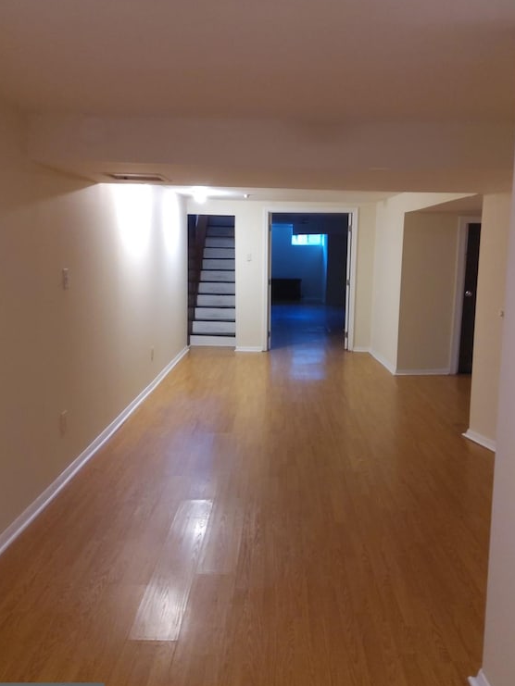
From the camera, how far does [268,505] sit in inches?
119

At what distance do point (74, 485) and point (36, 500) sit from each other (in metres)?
0.38

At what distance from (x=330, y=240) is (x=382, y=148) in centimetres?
1049

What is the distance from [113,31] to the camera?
1.57m

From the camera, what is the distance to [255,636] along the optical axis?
2004mm

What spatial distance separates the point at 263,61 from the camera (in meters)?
1.77

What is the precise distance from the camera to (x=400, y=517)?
9.51 feet

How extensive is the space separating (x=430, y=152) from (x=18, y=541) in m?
2.88

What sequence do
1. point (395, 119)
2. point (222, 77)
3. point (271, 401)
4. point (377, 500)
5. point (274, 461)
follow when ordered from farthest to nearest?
point (271, 401)
point (274, 461)
point (377, 500)
point (395, 119)
point (222, 77)

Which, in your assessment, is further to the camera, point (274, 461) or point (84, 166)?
point (274, 461)

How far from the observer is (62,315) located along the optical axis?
3.12 meters

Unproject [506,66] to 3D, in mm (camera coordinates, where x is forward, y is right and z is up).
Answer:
(1747, 875, 975)

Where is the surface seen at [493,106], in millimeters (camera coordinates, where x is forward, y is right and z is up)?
(2253, 1067, 1069)

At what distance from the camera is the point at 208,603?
2.20m

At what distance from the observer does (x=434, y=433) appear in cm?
423

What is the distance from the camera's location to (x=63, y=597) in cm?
222

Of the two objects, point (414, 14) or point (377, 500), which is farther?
point (377, 500)

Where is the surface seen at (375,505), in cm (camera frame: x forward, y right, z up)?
(304, 70, -96)

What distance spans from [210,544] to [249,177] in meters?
2.14

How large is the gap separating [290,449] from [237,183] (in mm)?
2017

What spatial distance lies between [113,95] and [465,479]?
3057 millimetres

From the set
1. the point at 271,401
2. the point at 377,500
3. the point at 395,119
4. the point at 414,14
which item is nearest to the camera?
the point at 414,14

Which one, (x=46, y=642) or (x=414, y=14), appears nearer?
(x=414, y=14)
